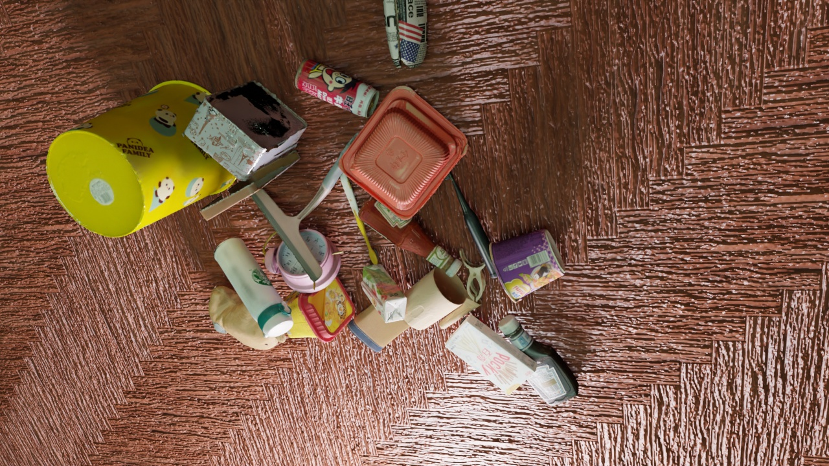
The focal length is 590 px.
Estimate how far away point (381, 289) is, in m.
1.088
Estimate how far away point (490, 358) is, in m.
1.100
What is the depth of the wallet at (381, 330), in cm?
119.9
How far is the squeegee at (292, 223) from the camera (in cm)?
108.1
